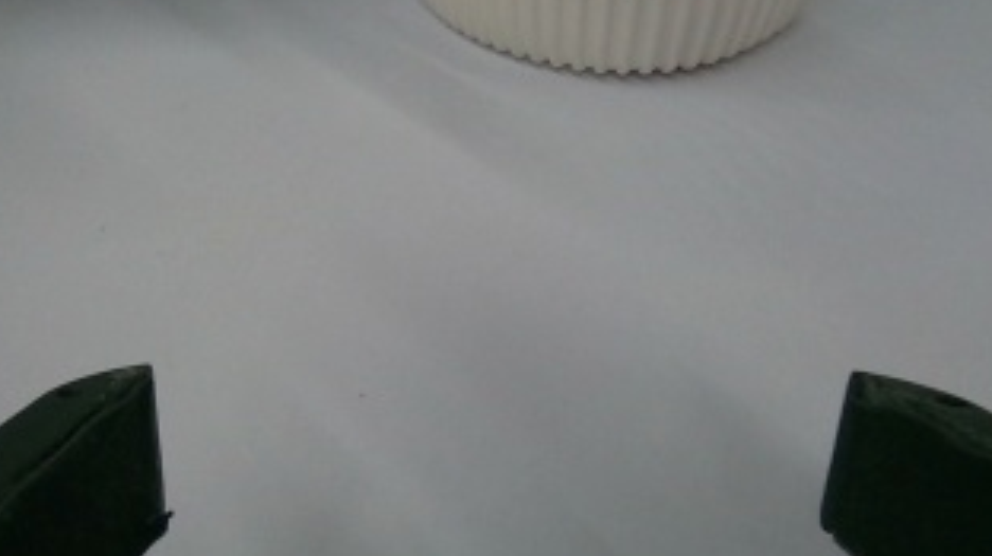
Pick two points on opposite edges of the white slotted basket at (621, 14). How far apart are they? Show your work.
Real size ≈ 11.7 cm
Edge pixels: (440, 14), (796, 14)
Apparent size = 796 - 440 = 356 px
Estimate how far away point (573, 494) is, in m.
0.138
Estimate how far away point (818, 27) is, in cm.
23.4
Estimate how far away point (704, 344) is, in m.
0.157
